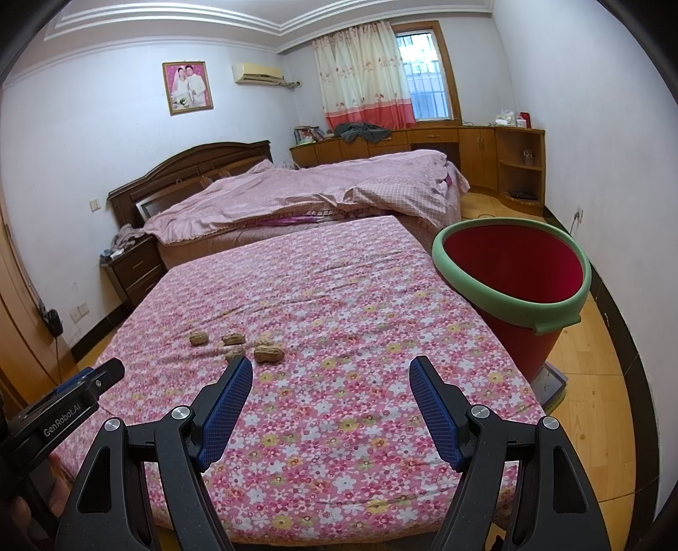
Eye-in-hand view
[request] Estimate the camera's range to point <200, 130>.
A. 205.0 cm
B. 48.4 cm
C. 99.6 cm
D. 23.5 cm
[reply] A
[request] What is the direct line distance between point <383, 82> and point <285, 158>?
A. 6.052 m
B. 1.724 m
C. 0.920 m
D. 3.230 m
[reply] B
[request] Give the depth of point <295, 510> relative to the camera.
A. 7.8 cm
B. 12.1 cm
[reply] B
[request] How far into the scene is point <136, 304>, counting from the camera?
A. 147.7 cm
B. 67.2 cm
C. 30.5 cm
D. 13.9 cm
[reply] A
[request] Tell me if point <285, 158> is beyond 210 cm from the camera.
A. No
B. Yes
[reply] B
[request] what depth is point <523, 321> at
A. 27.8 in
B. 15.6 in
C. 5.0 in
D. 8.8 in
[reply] D
